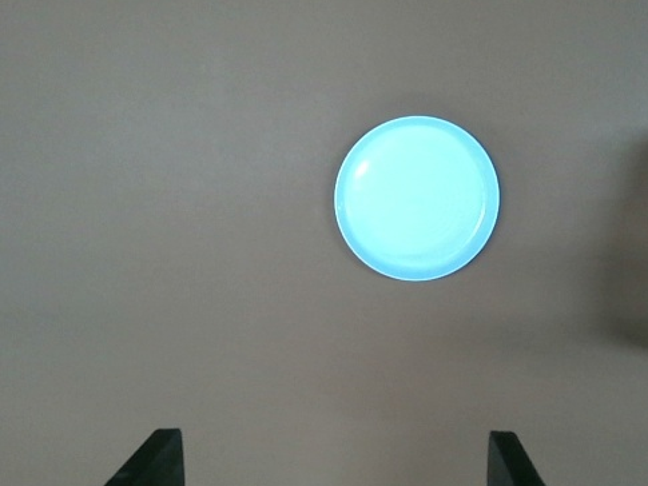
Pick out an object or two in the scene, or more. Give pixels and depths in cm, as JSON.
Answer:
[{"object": "brown table", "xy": [136, 139], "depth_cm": 64.4}, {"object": "blue plate", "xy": [417, 198], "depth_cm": 59.5}]

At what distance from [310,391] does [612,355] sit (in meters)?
0.368

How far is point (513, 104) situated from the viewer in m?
0.575

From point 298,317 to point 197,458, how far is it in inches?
9.24

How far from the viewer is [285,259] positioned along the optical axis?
2.070 feet

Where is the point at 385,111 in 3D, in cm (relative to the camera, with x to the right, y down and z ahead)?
(7.1, -15.1, 59.7)

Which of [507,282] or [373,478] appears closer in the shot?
[507,282]

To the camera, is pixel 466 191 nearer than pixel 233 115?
Yes

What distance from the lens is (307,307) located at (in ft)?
2.074

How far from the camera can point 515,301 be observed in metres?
0.594

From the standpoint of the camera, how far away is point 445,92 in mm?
585

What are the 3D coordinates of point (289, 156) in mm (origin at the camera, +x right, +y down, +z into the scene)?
(-40, -101, 619)

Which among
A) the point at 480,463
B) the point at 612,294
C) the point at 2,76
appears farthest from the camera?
the point at 2,76

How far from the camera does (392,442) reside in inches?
24.89

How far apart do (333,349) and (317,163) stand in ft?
0.737

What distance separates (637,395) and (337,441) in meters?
0.370

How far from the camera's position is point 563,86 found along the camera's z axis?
1.851 ft

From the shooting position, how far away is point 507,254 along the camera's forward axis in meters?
0.591
